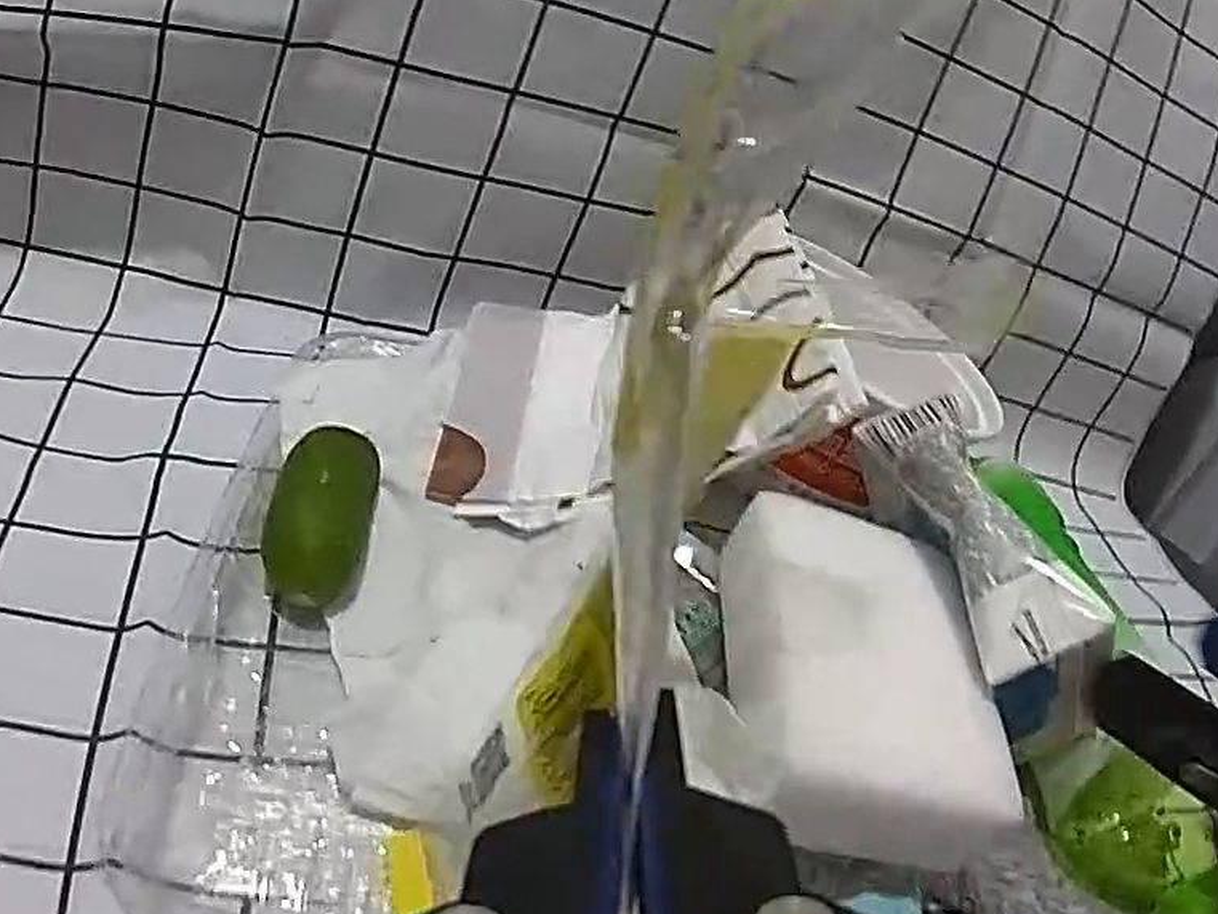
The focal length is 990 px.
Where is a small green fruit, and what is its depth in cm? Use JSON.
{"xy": [322, 517], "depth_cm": 27.1}
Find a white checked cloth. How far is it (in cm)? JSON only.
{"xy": [15, 445], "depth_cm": 29.6}
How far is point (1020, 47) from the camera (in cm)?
41.1
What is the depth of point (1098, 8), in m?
0.410
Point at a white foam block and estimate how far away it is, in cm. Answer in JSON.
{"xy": [863, 685], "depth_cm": 23.3}
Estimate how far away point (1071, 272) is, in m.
0.477
